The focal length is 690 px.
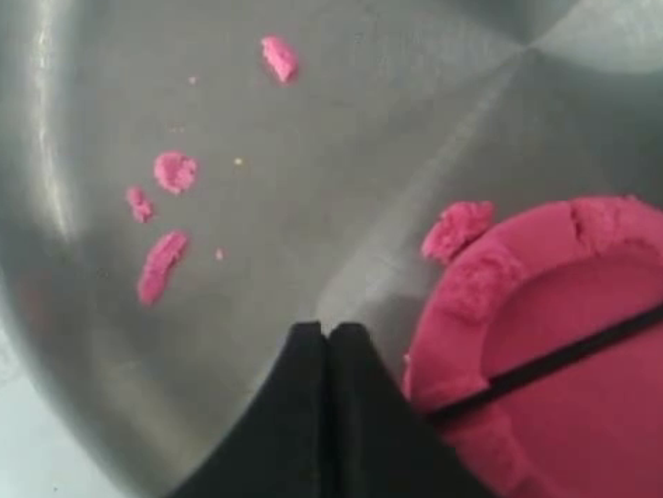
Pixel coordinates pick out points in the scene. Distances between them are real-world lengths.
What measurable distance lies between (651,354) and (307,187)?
0.074 meters

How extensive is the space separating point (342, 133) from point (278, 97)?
1.8cm

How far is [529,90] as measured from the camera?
0.159 meters

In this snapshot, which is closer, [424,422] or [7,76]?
[424,422]

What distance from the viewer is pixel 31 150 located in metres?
0.150

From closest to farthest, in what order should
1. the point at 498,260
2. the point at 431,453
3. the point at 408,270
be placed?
the point at 431,453
the point at 498,260
the point at 408,270

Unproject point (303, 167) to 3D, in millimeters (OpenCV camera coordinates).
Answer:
(-6, -18, 154)

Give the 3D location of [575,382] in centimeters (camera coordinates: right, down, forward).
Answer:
(4.1, 2.2, 11.9)

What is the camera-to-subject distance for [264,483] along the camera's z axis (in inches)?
2.90

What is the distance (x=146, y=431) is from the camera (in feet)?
0.440

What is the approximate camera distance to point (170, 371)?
139 mm

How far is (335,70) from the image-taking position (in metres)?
0.161

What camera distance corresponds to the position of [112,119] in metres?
0.157

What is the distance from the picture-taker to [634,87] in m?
0.158

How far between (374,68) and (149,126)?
0.179 feet

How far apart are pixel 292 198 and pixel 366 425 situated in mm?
75

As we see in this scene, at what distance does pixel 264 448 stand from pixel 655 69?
0.428 feet

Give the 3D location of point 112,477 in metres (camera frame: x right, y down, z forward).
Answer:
(-0.041, 0.043, 0.134)

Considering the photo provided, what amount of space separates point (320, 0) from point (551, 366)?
10.2cm

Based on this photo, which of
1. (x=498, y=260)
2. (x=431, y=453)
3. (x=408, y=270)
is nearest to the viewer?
(x=431, y=453)

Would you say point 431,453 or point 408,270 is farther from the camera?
point 408,270

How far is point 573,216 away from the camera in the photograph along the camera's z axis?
12.6cm

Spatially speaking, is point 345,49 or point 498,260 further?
point 345,49
